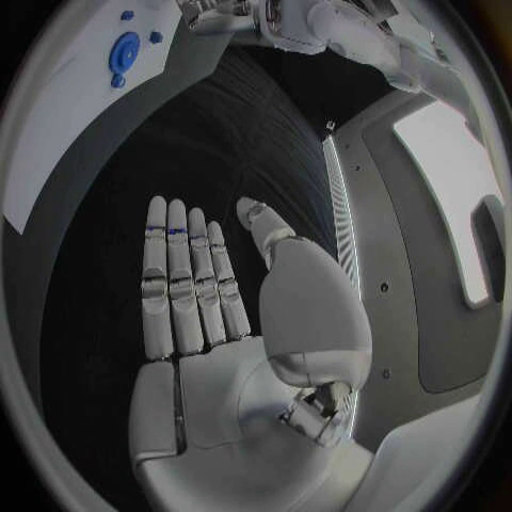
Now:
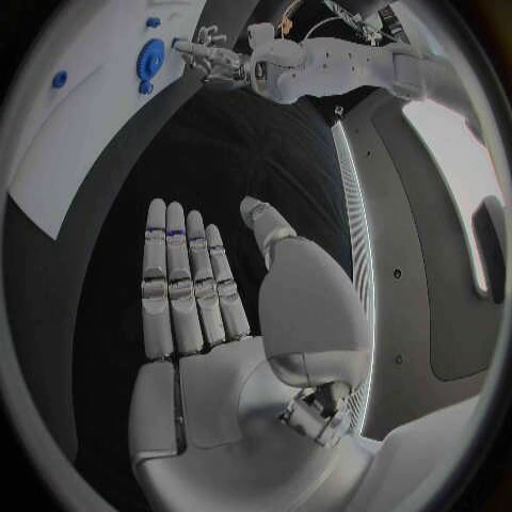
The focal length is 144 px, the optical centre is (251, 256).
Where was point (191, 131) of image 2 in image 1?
[177, 133]
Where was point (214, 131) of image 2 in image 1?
[201, 135]
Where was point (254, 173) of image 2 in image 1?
[239, 180]
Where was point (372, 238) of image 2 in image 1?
[360, 252]
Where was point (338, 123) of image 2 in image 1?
[329, 138]
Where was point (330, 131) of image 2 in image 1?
[320, 145]
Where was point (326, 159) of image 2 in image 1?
[315, 171]
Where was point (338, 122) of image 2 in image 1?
[329, 137]
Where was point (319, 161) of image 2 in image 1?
[308, 173]
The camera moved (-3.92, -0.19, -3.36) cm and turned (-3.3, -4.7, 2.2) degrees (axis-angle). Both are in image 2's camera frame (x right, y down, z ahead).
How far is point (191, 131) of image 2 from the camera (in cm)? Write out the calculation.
In image 1: (177, 133)
Lens distortion: too large to triangulate
Depth ~ 68.3 cm
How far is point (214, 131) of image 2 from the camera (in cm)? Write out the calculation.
In image 1: (201, 135)
Lens distortion: too large to triangulate
Depth ~ 76.5 cm
